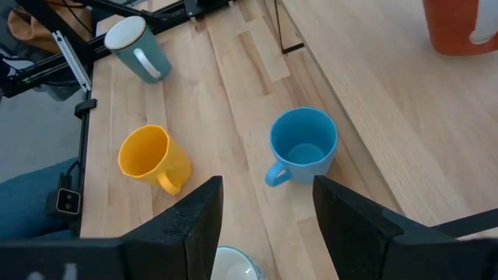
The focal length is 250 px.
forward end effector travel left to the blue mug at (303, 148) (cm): 29.2
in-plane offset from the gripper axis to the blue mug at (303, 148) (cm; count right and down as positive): (+8.4, +9.9)
